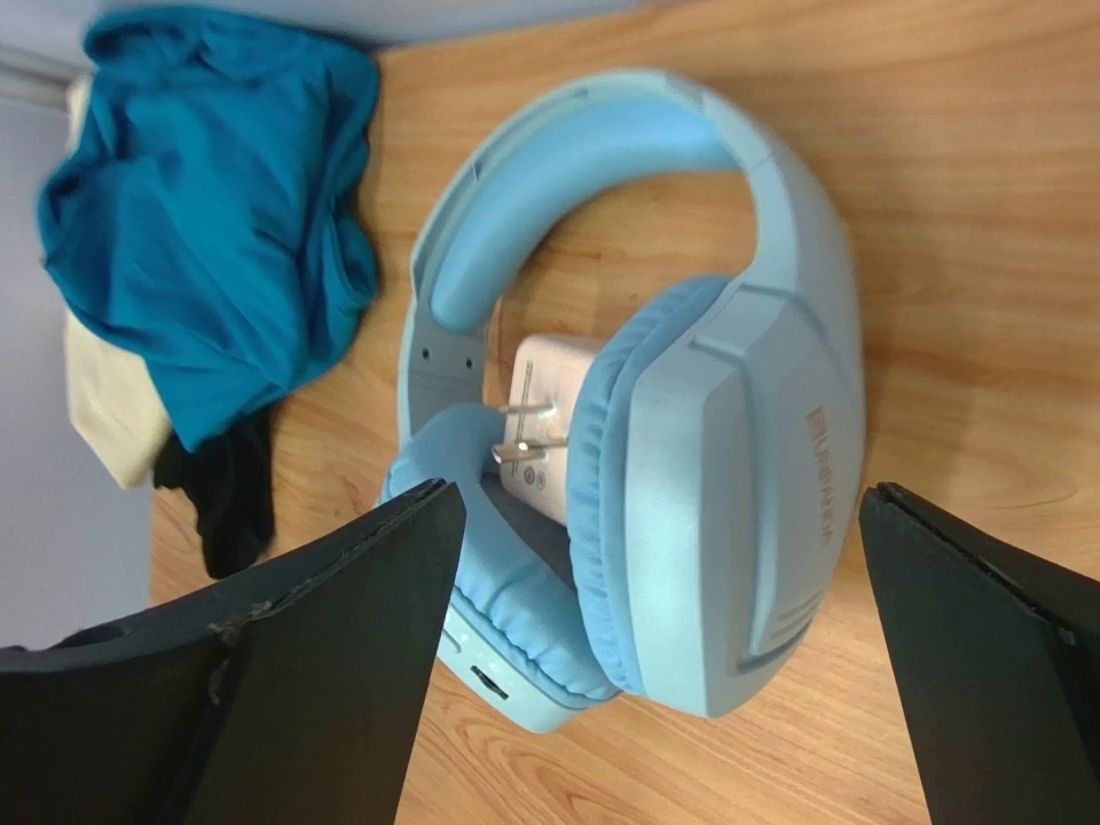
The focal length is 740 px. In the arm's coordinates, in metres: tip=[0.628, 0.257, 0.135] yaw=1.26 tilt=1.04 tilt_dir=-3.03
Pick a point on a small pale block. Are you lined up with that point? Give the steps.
Small pale block: pixel (528, 421)
Where the gripper would land if lowered vertically: (675, 492)
Offset right in the image ≈ -0.095 m
Offset up in the image ≈ 0.016 m
Image right, in the arm's axes = (cos(yaw), sin(yaw)) = (cos(1.26), sin(1.26)) = (0.306, 0.952)
Image up, in the arm's axes = (-sin(yaw), cos(yaw)) = (-0.952, 0.306)
Move = offset right * image right + offset up * image up = -0.095 * (0.306, 0.952) + 0.016 * (-0.952, 0.306) = (-0.044, -0.086) m
Goal = tip + move = (0.628, 0.257) + (-0.044, -0.086) = (0.584, 0.171) m
Distance to move = sqrt((-0.044)^2 + (-0.086)^2) = 0.097 m
Lined up (within 0.02 m)? 0.097 >= 0.02, so no
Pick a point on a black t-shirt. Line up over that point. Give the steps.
Black t-shirt: pixel (227, 497)
Where the gripper would land if lowered vertically: (675, 492)
Offset right in the image ≈ -0.405 m
Offset up in the image ≈ -0.029 m
Image right, in the arm's axes = (cos(yaw), sin(yaw)) = (cos(1.26), sin(1.26)) = (0.306, 0.952)
Image up, in the arm's axes = (-sin(yaw), cos(yaw)) = (-0.952, 0.306)
Move = offset right * image right + offset up * image up = -0.405 * (0.306, 0.952) + (-0.029) * (-0.952, 0.306) = (-0.096, -0.394) m
Goal = tip + move = (0.628, 0.257) + (-0.096, -0.394) = (0.532, -0.137) m
Distance to move = sqrt((-0.096)^2 + (-0.394)^2) = 0.406 m
Lined up before moving (within 0.02 m)? 0.406 >= 0.02, so no
